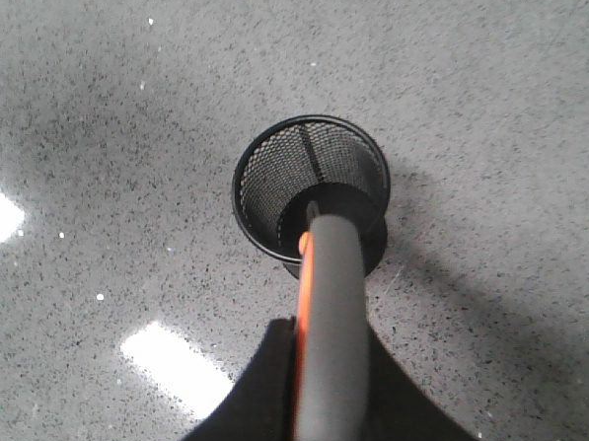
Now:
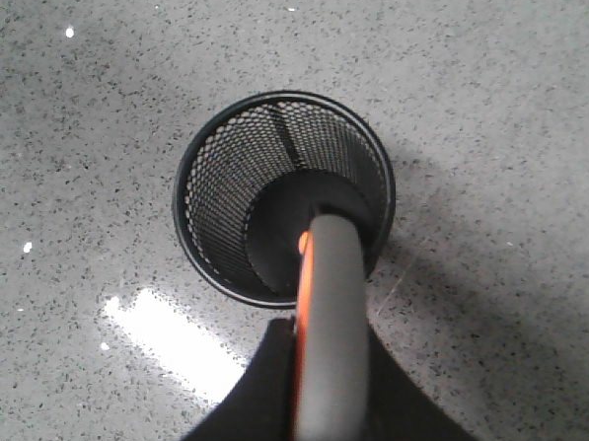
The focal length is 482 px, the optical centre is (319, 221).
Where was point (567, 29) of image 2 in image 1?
[530, 70]
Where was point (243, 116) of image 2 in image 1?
[280, 133]
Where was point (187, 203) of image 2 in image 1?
[241, 194]
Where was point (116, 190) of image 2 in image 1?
[178, 203]
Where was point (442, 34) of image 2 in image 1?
[431, 78]
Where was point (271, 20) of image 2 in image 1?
[298, 73]
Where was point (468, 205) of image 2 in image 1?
[456, 207]
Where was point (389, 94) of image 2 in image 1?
[390, 124]
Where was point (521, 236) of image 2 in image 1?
[499, 229]
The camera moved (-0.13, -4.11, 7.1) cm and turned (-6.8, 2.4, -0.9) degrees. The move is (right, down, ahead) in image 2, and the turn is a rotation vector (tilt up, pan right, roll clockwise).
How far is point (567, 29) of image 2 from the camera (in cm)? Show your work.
Match in image 1: (530, 70)
Lens distortion: small
Without the rotation = (530, 70) rotated by (6.8, -2.4, 0.9) degrees = (518, 11)
Shift in x = 518 - 567 = -49 px
Pixels from centre = 518 - 319 = 199 px
Depth = (focal length * move right - pixels from centre * move ahead) / shift = (482 * (-0.13) - 199 * 7.1) / (-49) = (-62.66 - 1412.9) / (-49) = -1475.56 / (-49) = 30.1 cm
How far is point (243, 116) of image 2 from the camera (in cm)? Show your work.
Match in image 1: (280, 133)
Lens distortion: small
Without the rotation = (280, 133) rotated by (6.8, -2.4, 0.9) degrees = (260, 71)
Shift in y = 71 - 116 = -45 px
Pixels from centre = 71 - 221 = -150 px
Depth = (focal length * move down - pixels from centre * move ahead) / shift = (482 * (-4.11) - (-150) * 7.1) / (-45) = (-1981.02 - (-1065)) / (-45) = -916.02 / (-45) = 20.4 cm
